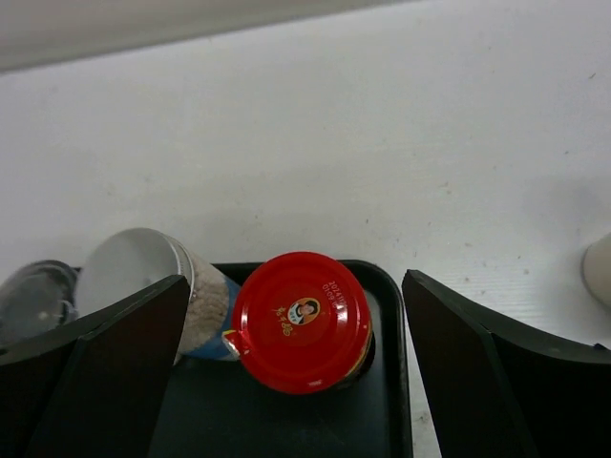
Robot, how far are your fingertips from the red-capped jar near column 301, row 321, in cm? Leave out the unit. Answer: 3.2
